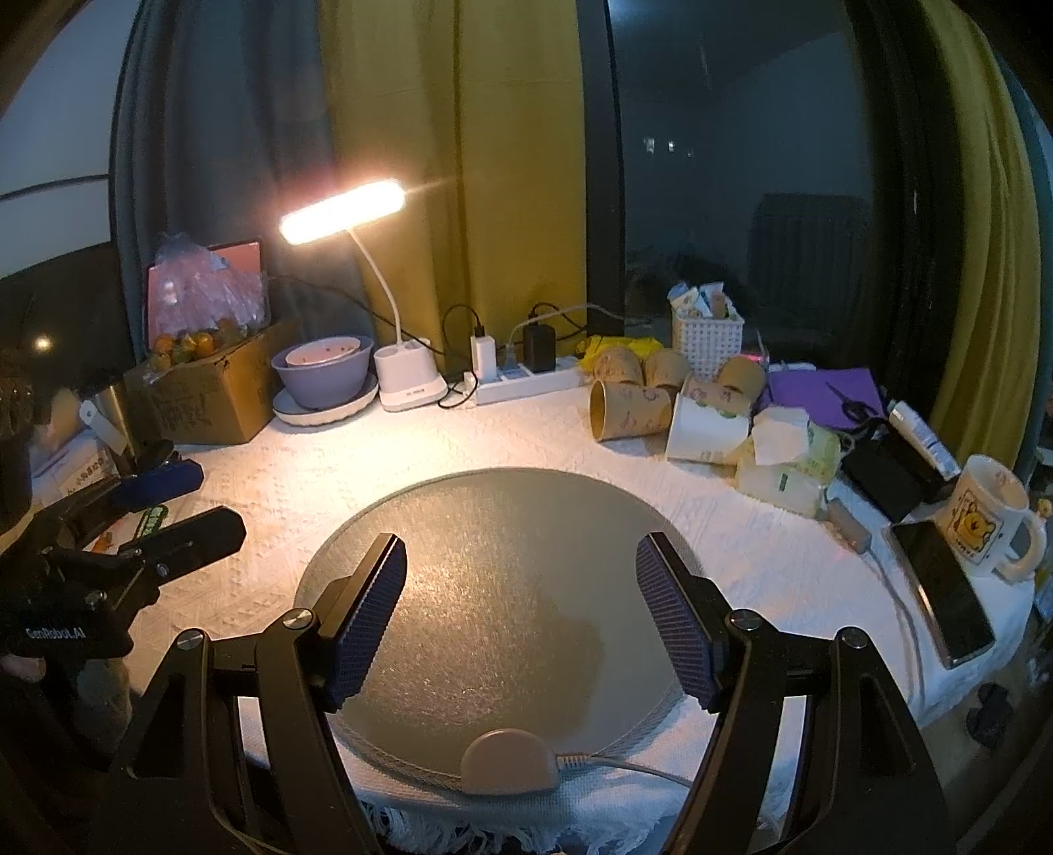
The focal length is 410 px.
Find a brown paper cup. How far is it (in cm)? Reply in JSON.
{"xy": [619, 408], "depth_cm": 43.1}
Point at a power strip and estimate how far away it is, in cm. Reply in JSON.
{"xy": [517, 381], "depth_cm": 58.4}
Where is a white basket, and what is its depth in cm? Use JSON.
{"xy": [707, 342], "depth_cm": 51.9}
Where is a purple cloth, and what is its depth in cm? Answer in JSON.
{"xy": [806, 390], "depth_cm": 46.2}
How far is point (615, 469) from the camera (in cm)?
41.7
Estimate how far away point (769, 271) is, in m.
0.688
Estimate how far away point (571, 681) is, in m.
0.211
